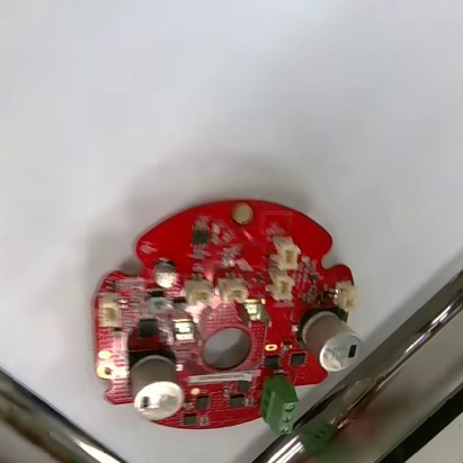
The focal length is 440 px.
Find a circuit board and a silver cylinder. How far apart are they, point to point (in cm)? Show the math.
Circuit board: pixel (259, 272), depth ≈ 14.7 cm
Silver cylinder: pixel (154, 384), depth ≈ 13.9 cm
Difference in the image plane ≈ 4.9 cm
Depth difference = 14.7 - 13.9 = 0.8 cm
Distance = √(difference in the image plane² + depth difference²) = √(4.9² + 0.8²) = 5.0 cm
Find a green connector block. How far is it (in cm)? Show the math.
Location: (278, 404)
Edge pixels: (278, 376), (278, 434)
Size in pixels = 434 - 376 = 58 px
Actual size ≈ 2.1 cm
Depth = focal length · actual size / size in pixels = 440 · 2.1 / 58 = 15.9 cm
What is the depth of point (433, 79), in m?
0.154
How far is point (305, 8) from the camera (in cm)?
13.7
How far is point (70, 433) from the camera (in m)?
0.162
